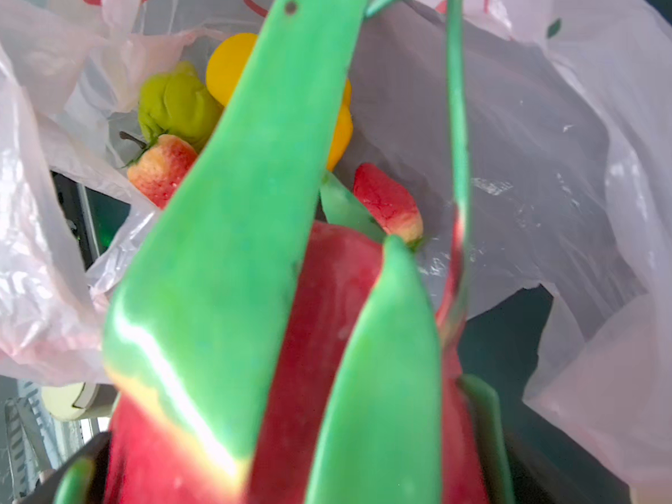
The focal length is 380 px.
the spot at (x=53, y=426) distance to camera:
36.1 centimetres
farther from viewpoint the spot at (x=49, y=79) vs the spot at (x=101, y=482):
The spot at (x=49, y=79)
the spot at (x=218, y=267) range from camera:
6.3 centimetres
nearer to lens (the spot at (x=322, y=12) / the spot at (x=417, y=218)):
The spot at (x=322, y=12)
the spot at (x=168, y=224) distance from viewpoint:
6.2 centimetres
